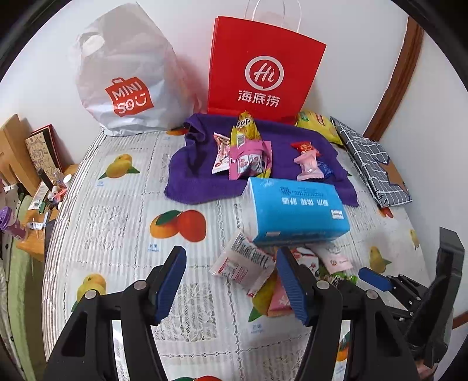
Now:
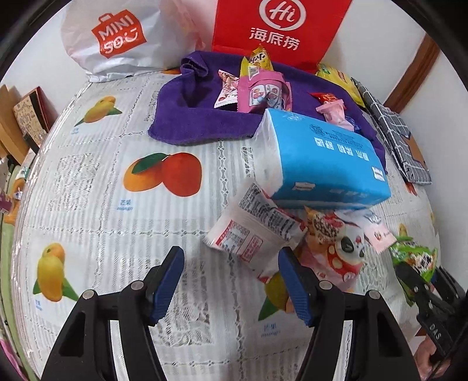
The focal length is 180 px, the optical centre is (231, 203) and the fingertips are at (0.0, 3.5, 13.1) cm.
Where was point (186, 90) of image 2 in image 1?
[190, 159]
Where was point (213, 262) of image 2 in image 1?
[216, 284]
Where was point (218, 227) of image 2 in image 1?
[219, 262]
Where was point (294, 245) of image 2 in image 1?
[271, 271]
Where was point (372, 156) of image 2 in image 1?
[333, 200]
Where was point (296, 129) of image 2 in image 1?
[268, 194]
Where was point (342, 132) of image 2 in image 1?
[306, 187]
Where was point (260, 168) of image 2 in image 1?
[245, 221]
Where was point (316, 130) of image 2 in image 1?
[284, 191]
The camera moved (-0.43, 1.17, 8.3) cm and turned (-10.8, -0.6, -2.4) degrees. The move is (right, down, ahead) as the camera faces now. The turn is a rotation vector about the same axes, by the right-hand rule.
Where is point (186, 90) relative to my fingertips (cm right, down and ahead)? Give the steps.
Match in image 1: (190, 159)
Lens distortion: too large to triangulate
Depth ~ 19.0 cm
Right of the camera ~ -5.6 cm
Down from the camera ~ -14.2 cm
From the fingertips = (right, down, depth) - fingertips = (-5.6, -14.2, 19.0) - (0.0, 3.5, 13.1) = (-5.6, -17.7, 5.9) cm
Between the fingers? no
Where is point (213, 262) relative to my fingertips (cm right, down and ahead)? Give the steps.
Match in image 1: (216, 284)
Lens distortion: too large to triangulate
Depth ~ 14.5 cm
Right of the camera ~ -1.5 cm
Down from the camera ~ 4.9 cm
From the fingertips = (right, down, depth) - fingertips = (-1.5, 4.9, 14.5) - (0.0, 3.5, 13.1) = (-1.5, 1.4, 1.4) cm
Between the fingers? maybe
